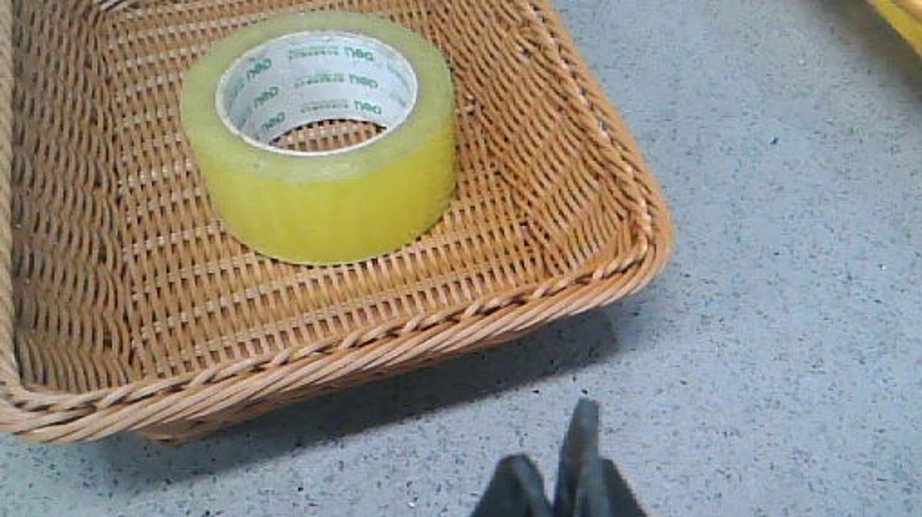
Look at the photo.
### Tell me if the tape would slide into a 21 cm opening without touching the sides. True or false?
True

